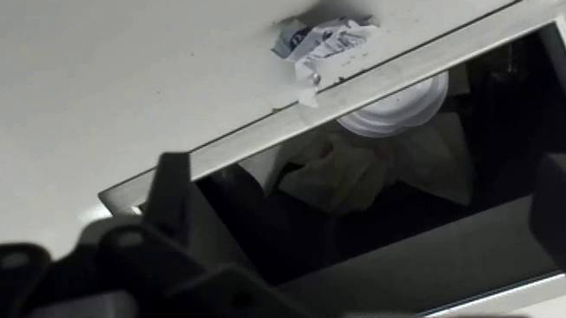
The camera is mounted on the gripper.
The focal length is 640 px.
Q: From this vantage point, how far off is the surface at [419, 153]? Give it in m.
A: Close to 0.567 meters.
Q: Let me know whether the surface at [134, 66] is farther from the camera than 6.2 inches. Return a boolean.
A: true
